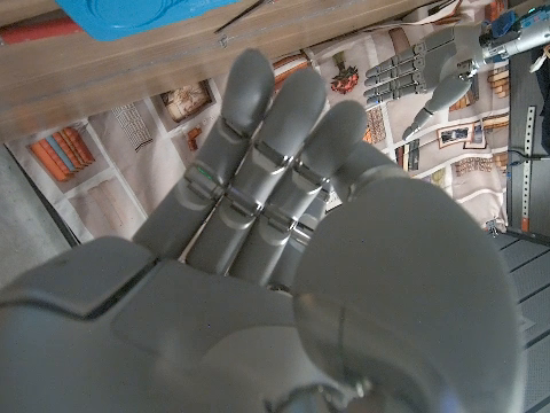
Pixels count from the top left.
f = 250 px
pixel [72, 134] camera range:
72.2 cm
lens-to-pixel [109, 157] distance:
75.4 cm
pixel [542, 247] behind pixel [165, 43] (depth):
145.8 cm
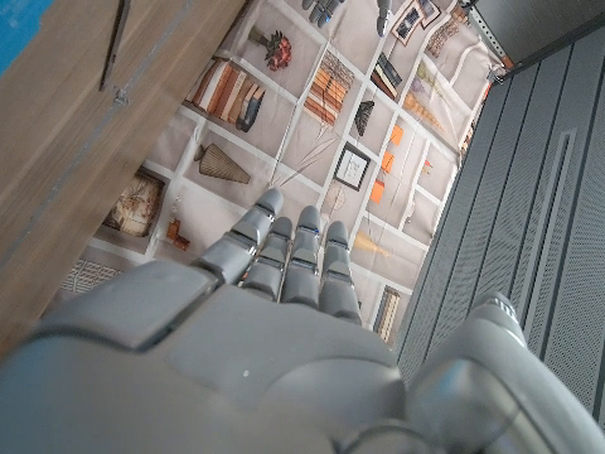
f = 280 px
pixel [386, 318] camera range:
90.3 cm
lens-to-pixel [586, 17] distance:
153.1 cm
